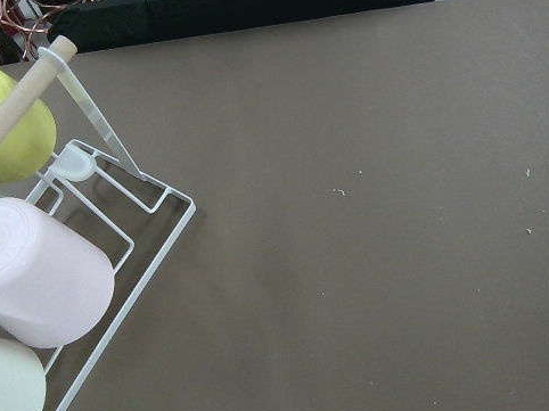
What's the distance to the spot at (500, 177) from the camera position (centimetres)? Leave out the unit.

46.1

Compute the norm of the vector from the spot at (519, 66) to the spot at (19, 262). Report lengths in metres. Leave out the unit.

0.461

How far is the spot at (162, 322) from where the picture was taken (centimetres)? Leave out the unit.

42.4

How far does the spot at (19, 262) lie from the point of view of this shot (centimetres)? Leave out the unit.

28.0

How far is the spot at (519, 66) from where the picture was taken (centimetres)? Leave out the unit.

50.3

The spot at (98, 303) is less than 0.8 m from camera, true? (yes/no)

Yes.

